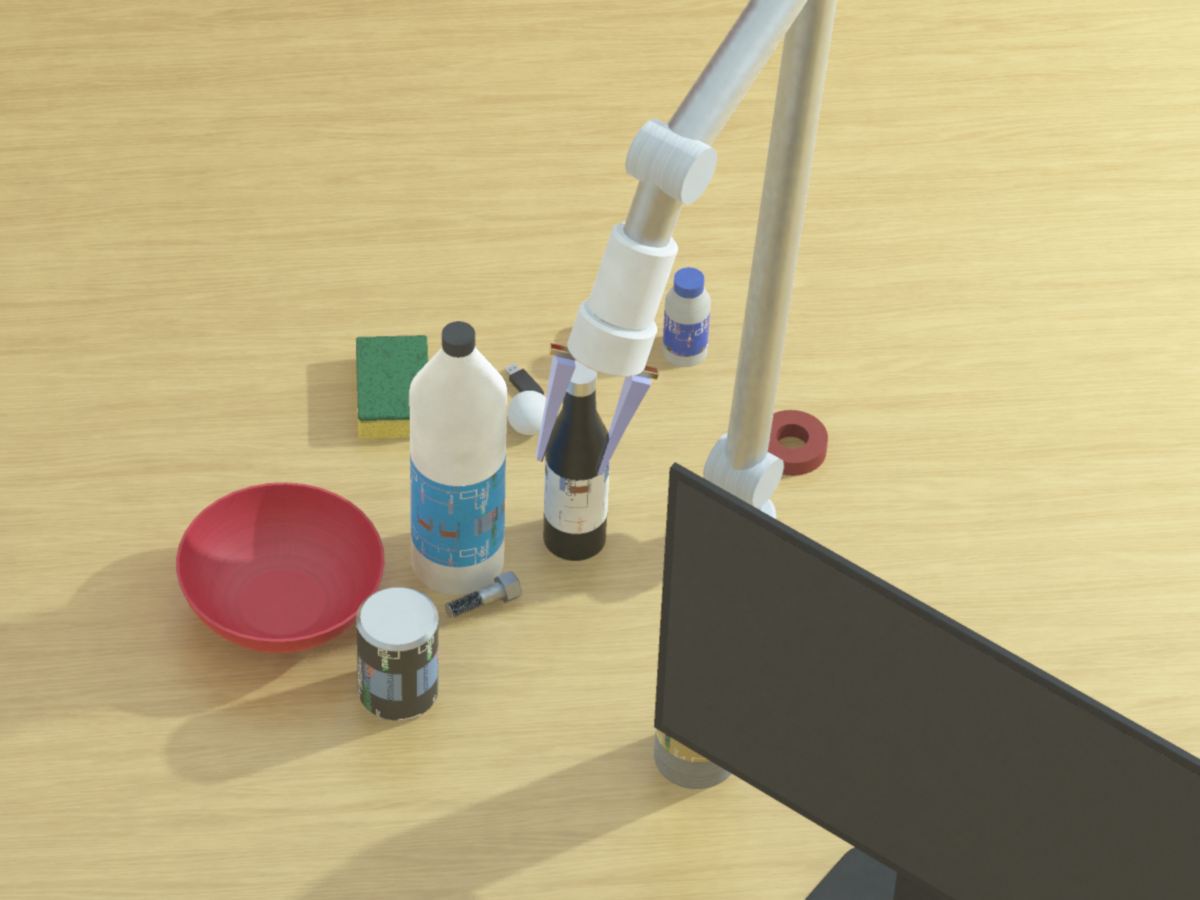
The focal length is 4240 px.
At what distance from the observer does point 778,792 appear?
366.1 cm

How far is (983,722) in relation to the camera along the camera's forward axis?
11.192ft

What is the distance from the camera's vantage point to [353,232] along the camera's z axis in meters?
4.288

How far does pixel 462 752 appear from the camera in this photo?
3.851m

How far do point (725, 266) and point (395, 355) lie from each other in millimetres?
366

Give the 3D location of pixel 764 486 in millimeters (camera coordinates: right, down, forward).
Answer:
(153, 34, 3949)

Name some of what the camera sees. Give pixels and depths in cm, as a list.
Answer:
- can (397, 653): 379.5 cm
- sponge (387, 383): 410.7 cm

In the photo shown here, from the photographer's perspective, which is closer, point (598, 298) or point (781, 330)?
point (598, 298)

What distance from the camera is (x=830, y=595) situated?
3.434 meters

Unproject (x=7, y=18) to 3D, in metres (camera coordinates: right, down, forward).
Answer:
(-0.627, -0.457, 4.484)

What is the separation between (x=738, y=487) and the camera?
3943mm

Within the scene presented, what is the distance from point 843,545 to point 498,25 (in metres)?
0.793

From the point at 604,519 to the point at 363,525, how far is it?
227mm

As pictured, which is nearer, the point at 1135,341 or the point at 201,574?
the point at 201,574

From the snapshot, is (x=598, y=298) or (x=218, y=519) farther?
(x=218, y=519)

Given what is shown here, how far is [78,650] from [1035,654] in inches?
34.96

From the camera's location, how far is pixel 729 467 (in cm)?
394.3

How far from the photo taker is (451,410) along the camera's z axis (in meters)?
3.795
